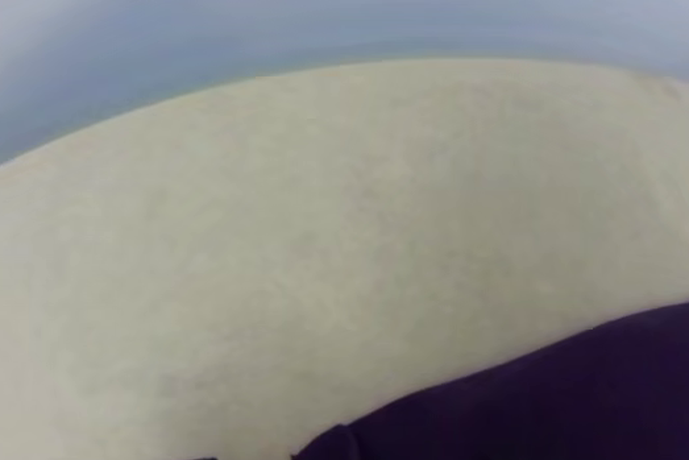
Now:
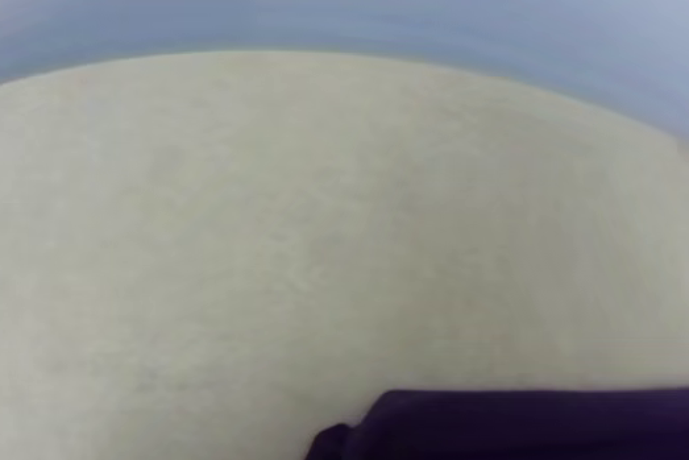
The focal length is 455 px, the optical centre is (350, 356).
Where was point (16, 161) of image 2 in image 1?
[31, 225]
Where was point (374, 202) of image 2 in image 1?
[342, 200]
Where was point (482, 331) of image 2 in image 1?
[456, 293]
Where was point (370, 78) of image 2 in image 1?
[325, 93]
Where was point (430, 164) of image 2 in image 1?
[388, 156]
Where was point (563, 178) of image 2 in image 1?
[517, 142]
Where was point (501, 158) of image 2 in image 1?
[454, 137]
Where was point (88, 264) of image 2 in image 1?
[108, 299]
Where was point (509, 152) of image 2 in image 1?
[461, 130]
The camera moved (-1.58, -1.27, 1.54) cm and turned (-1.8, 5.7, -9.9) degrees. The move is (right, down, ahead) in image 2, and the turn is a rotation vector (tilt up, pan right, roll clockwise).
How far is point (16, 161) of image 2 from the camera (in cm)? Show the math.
Same point in image 1: (31, 225)
Lens distortion: too large to triangulate
Depth by eye ~ 12.7 cm
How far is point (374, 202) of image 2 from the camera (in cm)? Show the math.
Same point in image 1: (342, 200)
Lens distortion: too large to triangulate
Depth by eye ~ 14.0 cm
